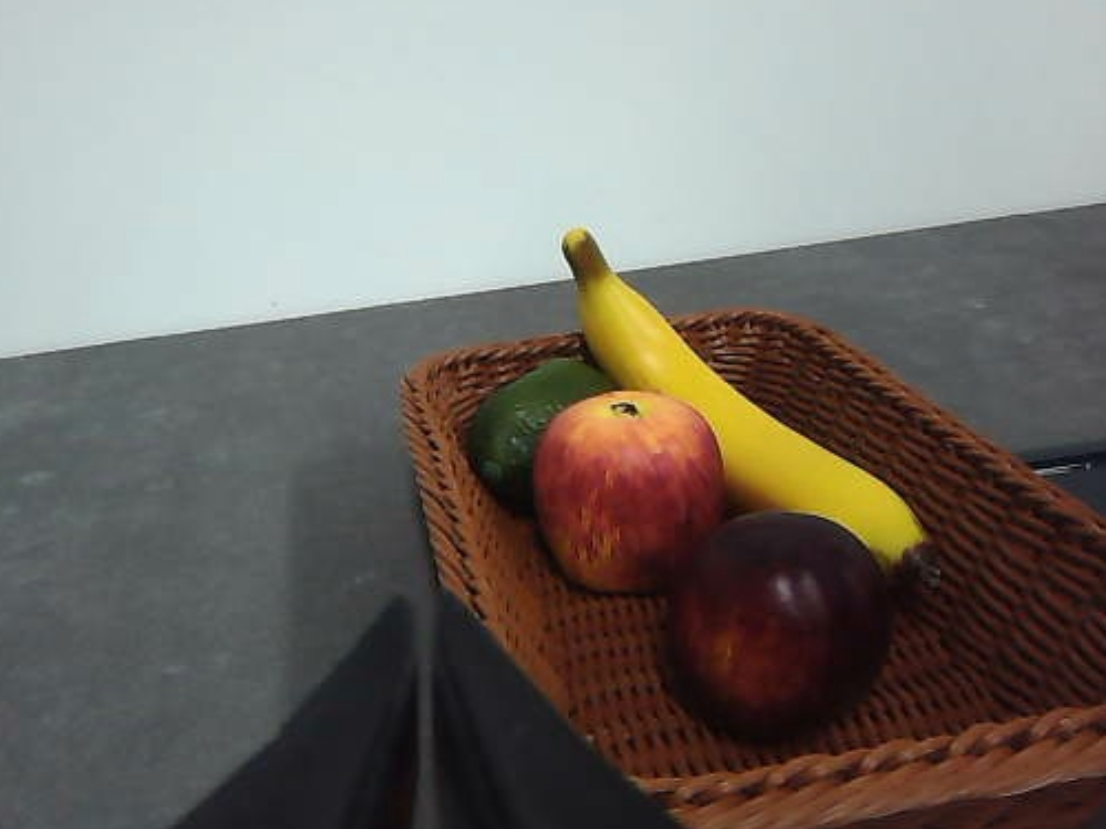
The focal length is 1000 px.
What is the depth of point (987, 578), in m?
0.323
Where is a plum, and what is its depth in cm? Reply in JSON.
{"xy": [779, 622], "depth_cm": 27.9}
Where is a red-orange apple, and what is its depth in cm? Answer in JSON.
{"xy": [629, 485], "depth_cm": 34.4}
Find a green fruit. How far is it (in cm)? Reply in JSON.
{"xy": [525, 418], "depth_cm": 41.3}
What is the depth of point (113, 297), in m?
0.728
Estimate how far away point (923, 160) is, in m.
0.768
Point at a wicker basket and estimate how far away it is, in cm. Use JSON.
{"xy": [941, 748], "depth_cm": 22.4}
